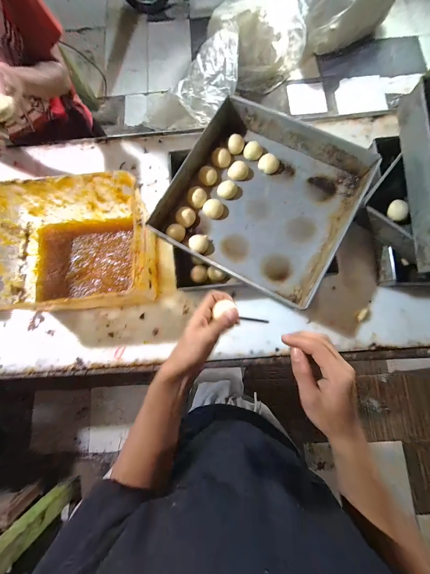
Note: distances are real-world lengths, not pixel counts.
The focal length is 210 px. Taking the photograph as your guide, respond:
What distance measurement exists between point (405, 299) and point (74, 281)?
91.7cm

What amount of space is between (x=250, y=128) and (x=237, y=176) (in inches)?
6.46

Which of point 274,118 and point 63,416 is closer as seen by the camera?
point 274,118

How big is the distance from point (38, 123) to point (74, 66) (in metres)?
1.31

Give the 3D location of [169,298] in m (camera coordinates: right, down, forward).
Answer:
(-0.129, 0.032, 0.601)

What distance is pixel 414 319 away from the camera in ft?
1.88

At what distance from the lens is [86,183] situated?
484mm

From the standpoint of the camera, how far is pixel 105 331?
596 millimetres

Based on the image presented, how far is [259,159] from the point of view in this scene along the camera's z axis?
578 millimetres

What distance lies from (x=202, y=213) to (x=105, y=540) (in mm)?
892

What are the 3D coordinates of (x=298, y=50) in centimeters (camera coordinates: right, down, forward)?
(69.1, -195.0, 174.5)

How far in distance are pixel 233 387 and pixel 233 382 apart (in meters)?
0.02

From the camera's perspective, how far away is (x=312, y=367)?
301 mm

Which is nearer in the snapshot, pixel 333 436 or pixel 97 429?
pixel 333 436

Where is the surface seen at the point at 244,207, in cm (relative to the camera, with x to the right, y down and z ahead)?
(8.0, -21.6, 57.2)

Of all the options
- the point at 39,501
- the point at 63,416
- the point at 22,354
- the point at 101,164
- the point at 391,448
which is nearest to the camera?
the point at 22,354

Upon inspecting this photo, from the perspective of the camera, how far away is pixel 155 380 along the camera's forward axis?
331 millimetres

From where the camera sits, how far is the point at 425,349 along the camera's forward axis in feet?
1.83

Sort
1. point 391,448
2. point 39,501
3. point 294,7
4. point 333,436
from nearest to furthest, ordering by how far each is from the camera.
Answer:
point 333,436 < point 39,501 < point 391,448 < point 294,7

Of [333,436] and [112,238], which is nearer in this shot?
[333,436]

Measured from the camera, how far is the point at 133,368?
1.899 feet

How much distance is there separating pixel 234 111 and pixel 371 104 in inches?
73.62

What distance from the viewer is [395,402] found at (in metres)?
1.38
